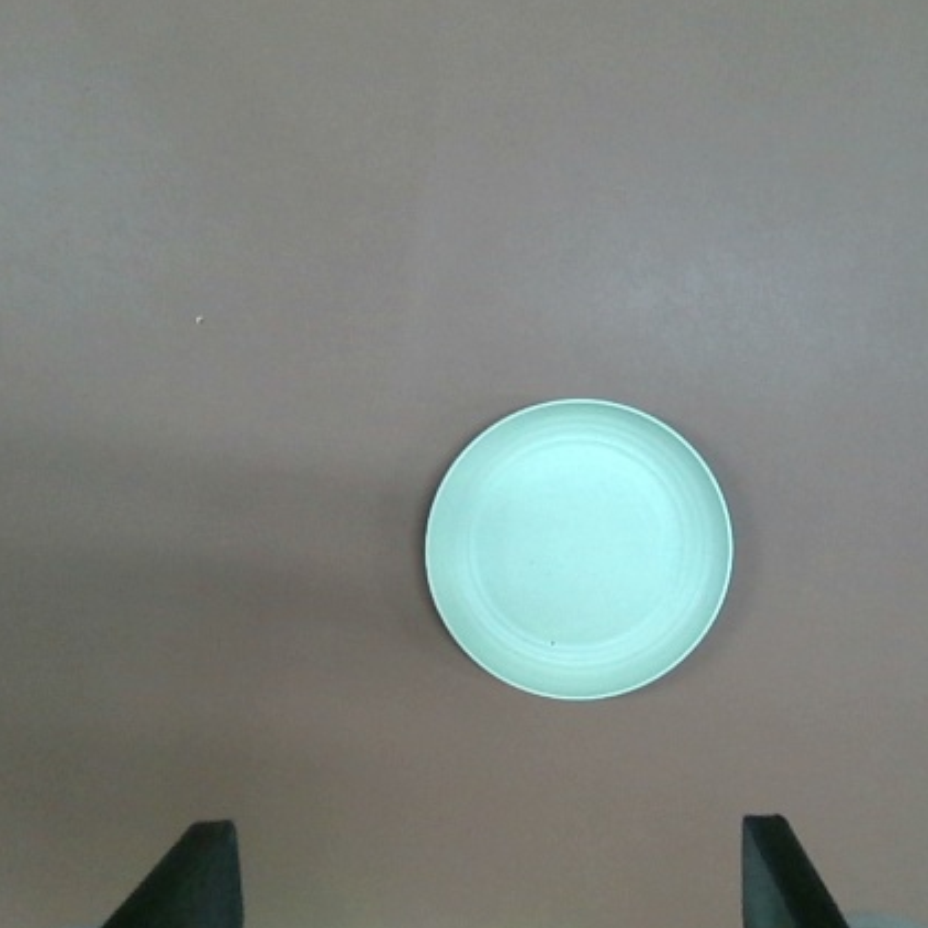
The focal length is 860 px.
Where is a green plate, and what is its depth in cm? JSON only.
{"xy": [578, 536], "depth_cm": 64.0}
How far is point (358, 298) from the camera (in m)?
0.617
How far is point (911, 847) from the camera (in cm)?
68.1
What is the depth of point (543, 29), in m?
0.585
